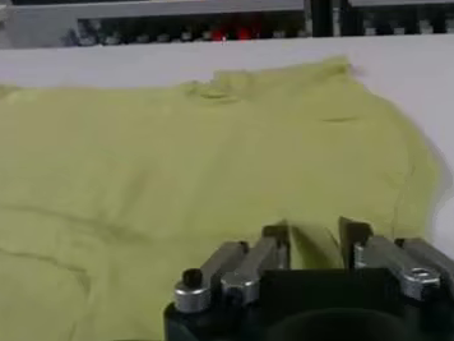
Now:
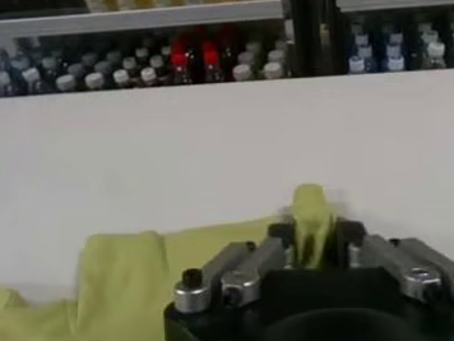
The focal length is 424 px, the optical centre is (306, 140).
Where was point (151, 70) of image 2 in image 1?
hidden
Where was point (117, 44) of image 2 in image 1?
[167, 29]
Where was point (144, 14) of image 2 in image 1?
[192, 2]
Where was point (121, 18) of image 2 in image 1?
[174, 5]
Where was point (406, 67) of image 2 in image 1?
hidden
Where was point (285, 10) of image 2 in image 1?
[305, 2]
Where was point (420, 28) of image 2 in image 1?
[419, 23]
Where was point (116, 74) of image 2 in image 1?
hidden
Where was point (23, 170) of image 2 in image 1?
[137, 81]
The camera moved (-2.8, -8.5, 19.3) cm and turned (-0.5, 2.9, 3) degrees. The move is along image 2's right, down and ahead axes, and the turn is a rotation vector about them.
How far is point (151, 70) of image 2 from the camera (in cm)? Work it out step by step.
Same point in image 1: hidden, so can't triangulate
Estimated depth ≈ 97.4 cm
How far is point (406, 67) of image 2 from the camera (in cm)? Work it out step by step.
Same point in image 1: hidden, so can't triangulate
Estimated depth ≈ 93.7 cm
